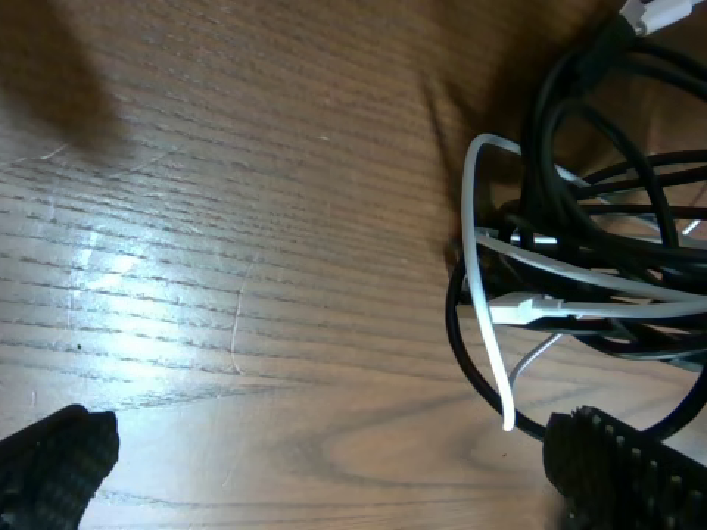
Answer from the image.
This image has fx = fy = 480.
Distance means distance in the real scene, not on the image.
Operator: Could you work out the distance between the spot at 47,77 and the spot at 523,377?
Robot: About 23.9 centimeters, straight-line.
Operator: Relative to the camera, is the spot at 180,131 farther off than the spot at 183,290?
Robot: no
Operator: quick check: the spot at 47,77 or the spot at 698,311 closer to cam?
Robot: Closer: the spot at 47,77
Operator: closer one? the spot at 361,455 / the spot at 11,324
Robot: The spot at 11,324 is nearer the lens.
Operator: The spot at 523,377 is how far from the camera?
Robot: Maybe 25.3 centimeters.
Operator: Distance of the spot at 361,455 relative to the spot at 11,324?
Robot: Roughly 16.2 centimeters.
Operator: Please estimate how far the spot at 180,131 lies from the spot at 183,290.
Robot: My estimate is 5.1 centimeters.
